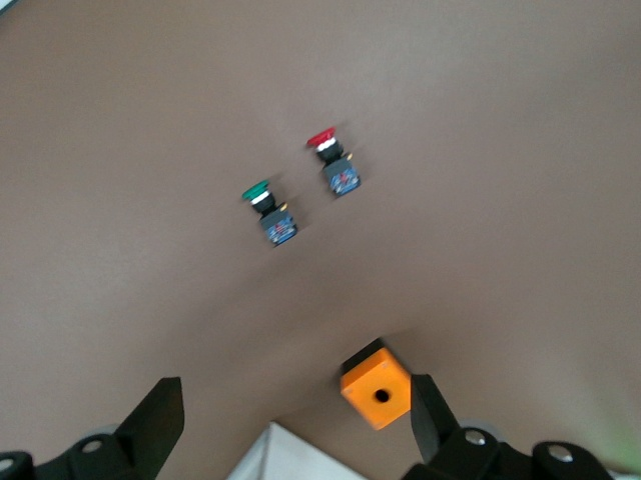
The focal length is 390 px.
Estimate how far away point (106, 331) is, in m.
0.561
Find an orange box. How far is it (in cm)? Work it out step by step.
Pixel: (375, 382)
Endpoints: (352, 357), (401, 414)
Span in the image = sqrt((401 - 352)^2 + (414 - 357)^2) = 75 px
Actual span: about 9.8 cm
Depth = focal length * actual span / span in the image = 390 * 9.8 / 75 = 51.0 cm
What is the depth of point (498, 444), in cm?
10.0
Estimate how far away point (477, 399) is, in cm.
57.1
